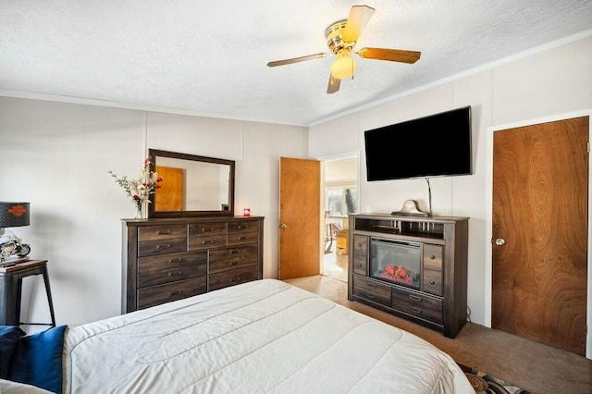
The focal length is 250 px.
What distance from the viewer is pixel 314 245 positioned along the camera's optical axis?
14.9 ft

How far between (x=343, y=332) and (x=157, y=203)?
2.93 m

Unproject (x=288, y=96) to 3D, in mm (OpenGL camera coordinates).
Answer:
(-103, 1320, -3303)

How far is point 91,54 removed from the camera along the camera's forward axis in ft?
7.39

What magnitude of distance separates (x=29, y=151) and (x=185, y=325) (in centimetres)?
303

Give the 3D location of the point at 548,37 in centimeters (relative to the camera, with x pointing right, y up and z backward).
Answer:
(217, 137, -216)

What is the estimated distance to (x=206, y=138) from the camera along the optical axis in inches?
150

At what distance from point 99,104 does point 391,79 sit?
3.57 meters

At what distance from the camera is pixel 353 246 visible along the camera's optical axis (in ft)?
11.0

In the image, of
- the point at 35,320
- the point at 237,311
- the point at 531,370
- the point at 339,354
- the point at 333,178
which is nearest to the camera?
the point at 339,354

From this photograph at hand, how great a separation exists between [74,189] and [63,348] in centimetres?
259

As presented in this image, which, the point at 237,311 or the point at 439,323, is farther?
the point at 439,323

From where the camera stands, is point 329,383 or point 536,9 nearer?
point 329,383

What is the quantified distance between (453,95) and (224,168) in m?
3.19

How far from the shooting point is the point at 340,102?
3.57 m

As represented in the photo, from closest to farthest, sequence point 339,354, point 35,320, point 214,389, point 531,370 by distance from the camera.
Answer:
1. point 214,389
2. point 339,354
3. point 531,370
4. point 35,320

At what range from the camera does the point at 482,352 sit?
2.21m

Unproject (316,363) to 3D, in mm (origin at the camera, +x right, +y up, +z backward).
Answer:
(92, -735, -1112)

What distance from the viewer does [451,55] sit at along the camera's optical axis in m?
2.42

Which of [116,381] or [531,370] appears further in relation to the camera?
[531,370]

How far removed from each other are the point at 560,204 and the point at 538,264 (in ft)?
1.90

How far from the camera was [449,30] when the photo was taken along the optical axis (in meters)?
2.01

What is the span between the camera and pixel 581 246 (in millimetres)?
2127
